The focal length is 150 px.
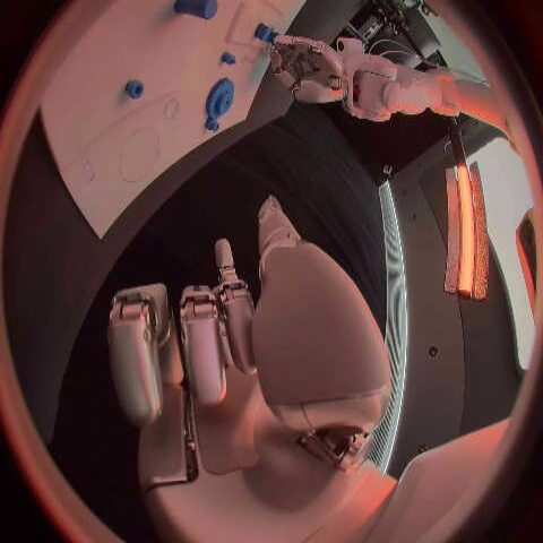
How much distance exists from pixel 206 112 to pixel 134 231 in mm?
211

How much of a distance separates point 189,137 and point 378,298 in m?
1.612

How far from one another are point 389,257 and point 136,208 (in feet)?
7.092

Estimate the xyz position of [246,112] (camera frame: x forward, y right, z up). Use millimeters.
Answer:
(308, -55, 326)

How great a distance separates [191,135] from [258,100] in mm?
238

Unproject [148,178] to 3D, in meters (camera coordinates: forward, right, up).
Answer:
(0.173, -0.180, 0.113)

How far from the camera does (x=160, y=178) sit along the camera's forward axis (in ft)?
0.681

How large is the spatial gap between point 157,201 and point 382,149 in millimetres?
3225

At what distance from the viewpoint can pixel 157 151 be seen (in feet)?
0.515

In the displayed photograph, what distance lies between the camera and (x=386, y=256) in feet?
5.080

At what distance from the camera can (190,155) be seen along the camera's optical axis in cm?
25.1

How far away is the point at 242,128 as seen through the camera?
36.7 cm

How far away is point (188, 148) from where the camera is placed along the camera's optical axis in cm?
22.1

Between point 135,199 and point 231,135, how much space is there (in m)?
0.286

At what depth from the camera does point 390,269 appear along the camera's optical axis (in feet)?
4.688

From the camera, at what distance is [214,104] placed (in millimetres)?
183

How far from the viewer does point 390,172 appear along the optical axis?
201.3 centimetres

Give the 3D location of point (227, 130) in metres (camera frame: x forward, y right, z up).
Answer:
(0.309, -0.097, 0.278)
